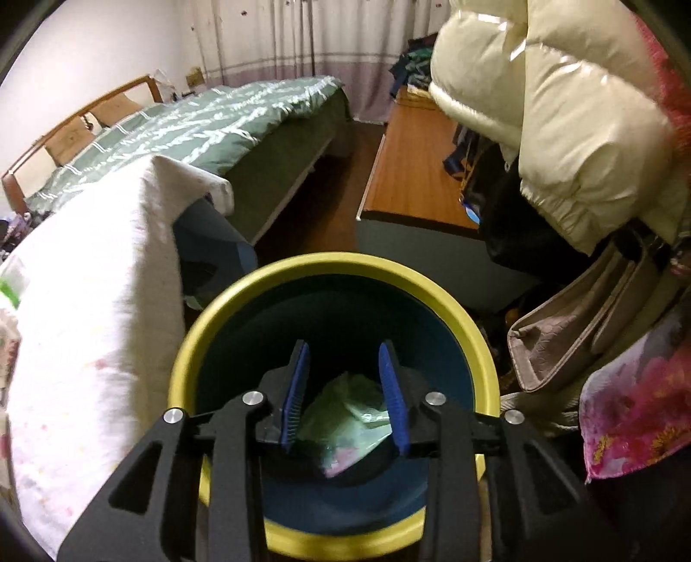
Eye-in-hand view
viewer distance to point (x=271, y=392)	8.2 cm.
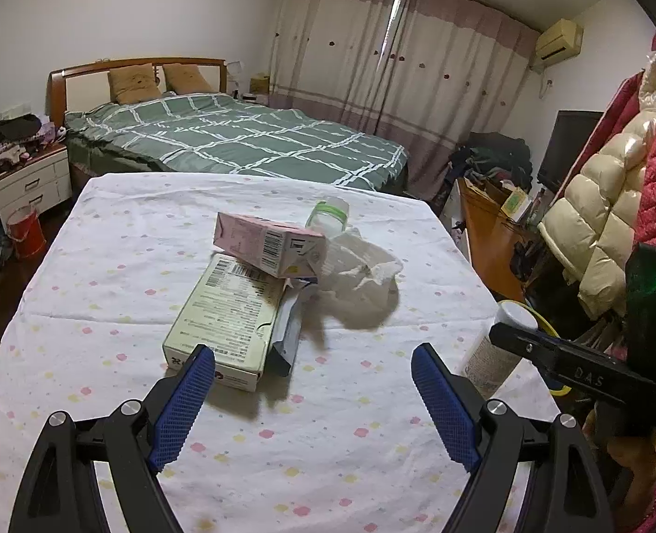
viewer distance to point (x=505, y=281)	84.8 cm.
